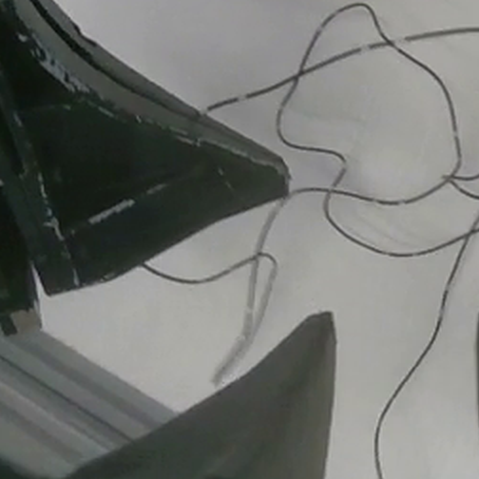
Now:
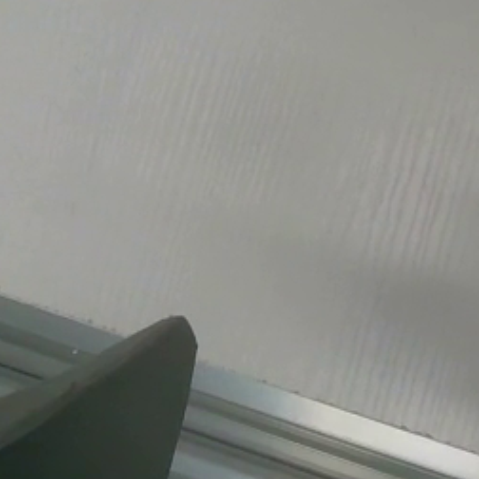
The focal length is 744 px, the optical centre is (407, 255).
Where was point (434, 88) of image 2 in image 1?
out of view
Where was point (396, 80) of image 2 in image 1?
out of view
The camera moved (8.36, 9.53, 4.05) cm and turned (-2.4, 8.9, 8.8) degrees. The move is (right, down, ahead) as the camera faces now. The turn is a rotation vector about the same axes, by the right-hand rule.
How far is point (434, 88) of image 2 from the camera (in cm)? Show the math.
Same point in image 1: out of view, so can't triangulate
Estimated depth: about 29.7 cm
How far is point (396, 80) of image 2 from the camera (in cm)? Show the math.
Same point in image 1: out of view, so can't triangulate
Estimated depth: about 29.9 cm
